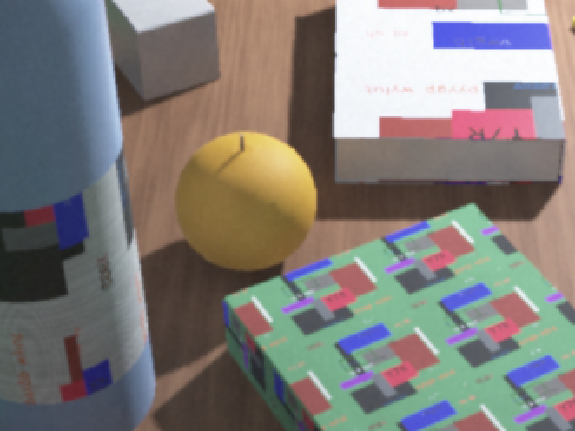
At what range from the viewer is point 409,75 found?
894mm

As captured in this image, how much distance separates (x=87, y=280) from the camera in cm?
65.6

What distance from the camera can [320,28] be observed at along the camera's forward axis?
3.264 feet

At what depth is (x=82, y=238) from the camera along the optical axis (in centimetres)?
64.1

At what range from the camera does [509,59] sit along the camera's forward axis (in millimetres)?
905

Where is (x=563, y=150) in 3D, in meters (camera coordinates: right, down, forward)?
(0.158, -0.038, 0.850)

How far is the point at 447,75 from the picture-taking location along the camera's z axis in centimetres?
89.4

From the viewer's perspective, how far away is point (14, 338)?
0.666 metres

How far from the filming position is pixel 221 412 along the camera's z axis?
73.9cm

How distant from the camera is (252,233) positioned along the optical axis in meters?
0.774
